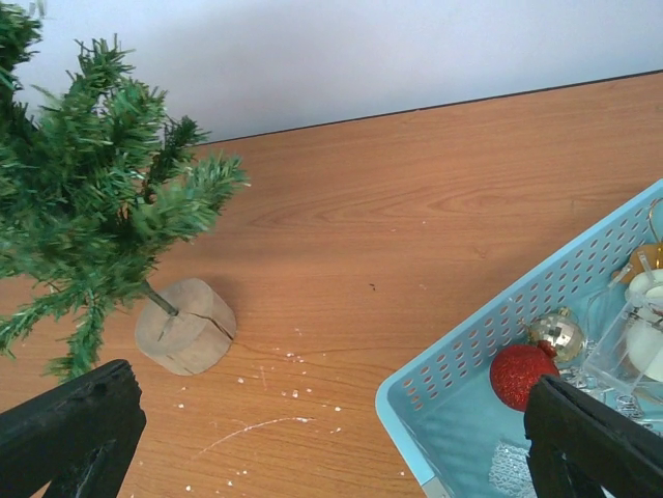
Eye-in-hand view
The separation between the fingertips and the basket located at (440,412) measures 0.269 m.
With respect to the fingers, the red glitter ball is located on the right.
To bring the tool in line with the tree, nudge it left.
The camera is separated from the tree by 0.278 m.
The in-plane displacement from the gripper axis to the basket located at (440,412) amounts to 0.086 m to the right and 0.198 m down.
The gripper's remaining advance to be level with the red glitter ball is 0.149 m.
